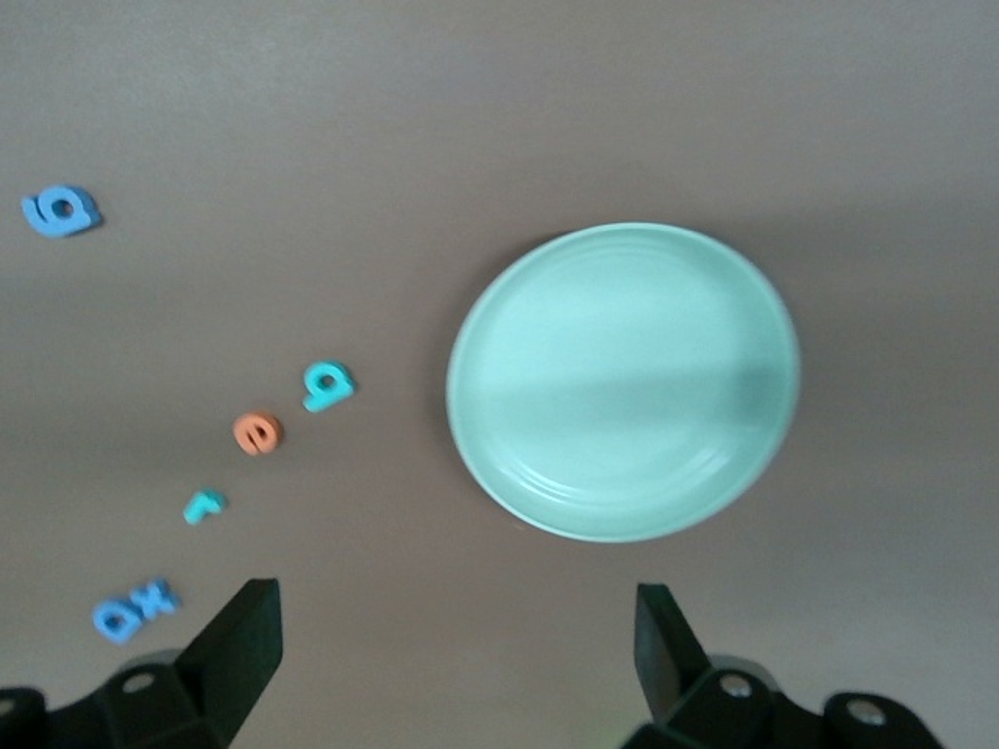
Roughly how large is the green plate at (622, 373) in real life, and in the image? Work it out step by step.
True size ~ 19.9 cm
Opposite edges: (448, 382), (796, 382)
Size in pixels = 796 - 448 = 348 px
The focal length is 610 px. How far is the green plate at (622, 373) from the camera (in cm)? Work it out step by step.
Distance = focal length * true size / size in pixels = 610 * 19.9 / 348 = 34.9 cm
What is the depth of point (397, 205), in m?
0.332
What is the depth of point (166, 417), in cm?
38.0
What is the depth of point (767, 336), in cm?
34.4
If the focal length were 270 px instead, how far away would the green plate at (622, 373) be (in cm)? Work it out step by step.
Distance = focal length * true size / size in pixels = 270 * 19.9 / 348 = 15.4 cm
